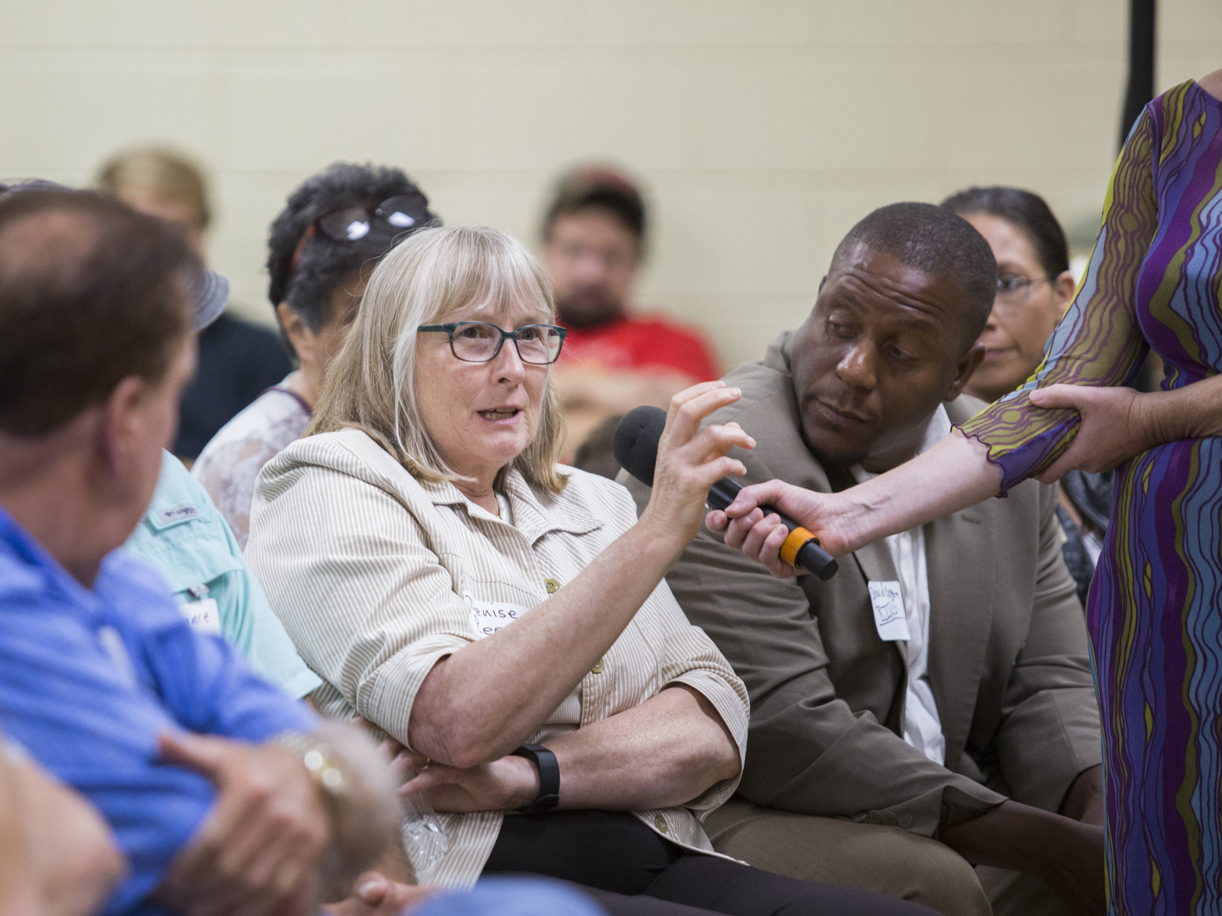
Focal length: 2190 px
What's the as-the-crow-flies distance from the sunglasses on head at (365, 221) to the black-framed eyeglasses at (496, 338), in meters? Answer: Approximately 0.54 m.
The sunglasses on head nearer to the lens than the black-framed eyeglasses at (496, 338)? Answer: no
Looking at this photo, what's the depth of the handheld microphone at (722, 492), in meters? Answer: Approximately 1.89 m.
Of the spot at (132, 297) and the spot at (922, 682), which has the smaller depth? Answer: Pretty sure it's the spot at (132, 297).
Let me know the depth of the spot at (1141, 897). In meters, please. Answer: It's 1.84 m away.
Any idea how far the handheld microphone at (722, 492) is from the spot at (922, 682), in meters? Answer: Roughly 0.41 m in a straight line.
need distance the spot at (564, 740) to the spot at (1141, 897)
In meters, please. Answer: Around 0.50 m, point to point.
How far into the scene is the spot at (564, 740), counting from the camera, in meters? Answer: About 1.89 m from the camera.
